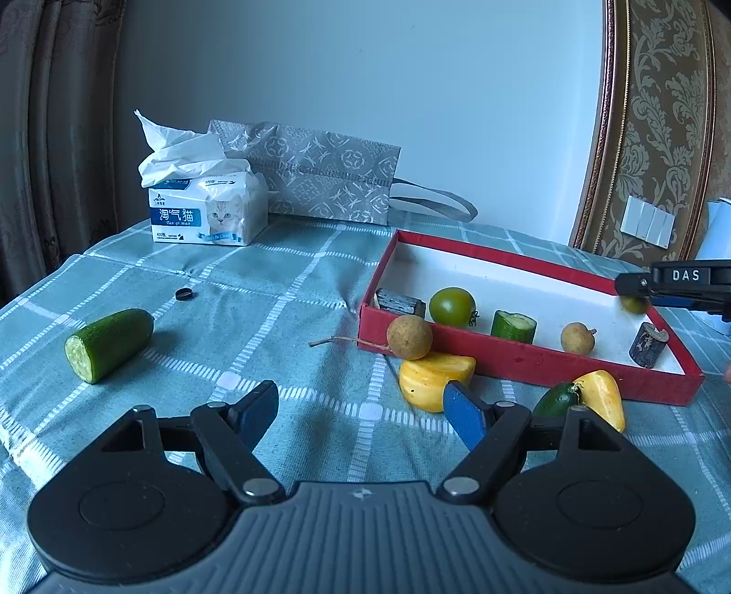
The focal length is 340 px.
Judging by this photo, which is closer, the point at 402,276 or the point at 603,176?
the point at 402,276

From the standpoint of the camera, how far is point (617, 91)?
460 mm

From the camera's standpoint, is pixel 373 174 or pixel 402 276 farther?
pixel 373 174

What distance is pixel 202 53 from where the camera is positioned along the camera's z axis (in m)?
0.615

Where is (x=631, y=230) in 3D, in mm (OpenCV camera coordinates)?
(620, -172, 593)

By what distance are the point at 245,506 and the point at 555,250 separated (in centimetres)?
61.5

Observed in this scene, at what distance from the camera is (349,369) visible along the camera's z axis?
0.216m

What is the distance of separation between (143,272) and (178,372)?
0.521 ft

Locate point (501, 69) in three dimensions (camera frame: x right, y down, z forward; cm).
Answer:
(30.4, -51.3, 57.1)

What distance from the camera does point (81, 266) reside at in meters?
0.284

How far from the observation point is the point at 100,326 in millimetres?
169

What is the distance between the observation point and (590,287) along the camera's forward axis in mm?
348

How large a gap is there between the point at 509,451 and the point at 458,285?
0.282 meters

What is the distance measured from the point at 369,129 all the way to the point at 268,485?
753mm

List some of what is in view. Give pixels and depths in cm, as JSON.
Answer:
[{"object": "yellow wedge", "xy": [429, 376], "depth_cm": 18.7}]

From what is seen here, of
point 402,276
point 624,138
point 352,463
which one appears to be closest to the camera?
point 352,463

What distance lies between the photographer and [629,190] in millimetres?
561

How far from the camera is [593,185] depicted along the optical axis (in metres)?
0.564
